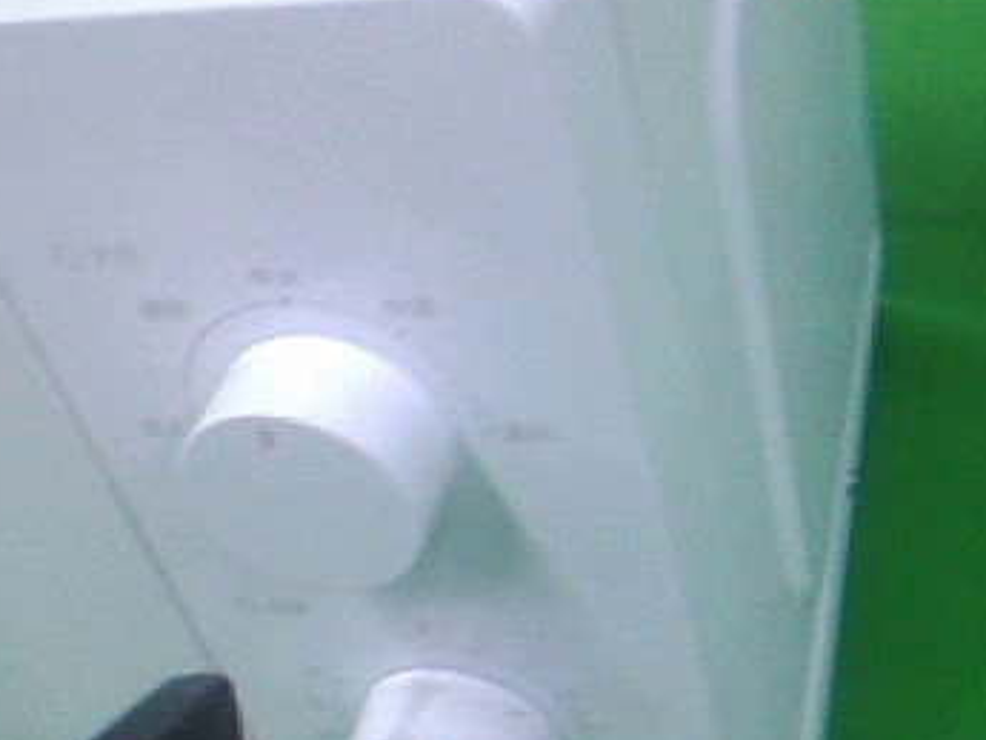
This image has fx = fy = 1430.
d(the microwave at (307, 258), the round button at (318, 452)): 26 mm
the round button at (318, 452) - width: 34 mm
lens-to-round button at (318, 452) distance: 194 mm
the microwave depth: 193 mm
